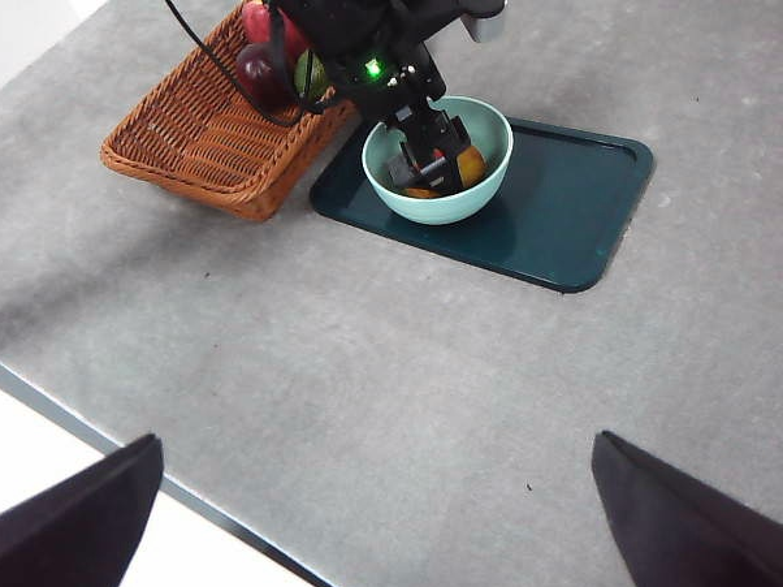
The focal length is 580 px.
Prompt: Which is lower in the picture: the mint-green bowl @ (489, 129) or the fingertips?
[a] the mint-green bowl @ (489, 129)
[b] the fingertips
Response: b

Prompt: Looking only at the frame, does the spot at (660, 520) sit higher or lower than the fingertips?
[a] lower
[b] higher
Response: a

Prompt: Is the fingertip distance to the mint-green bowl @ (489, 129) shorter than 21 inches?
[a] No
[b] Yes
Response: b

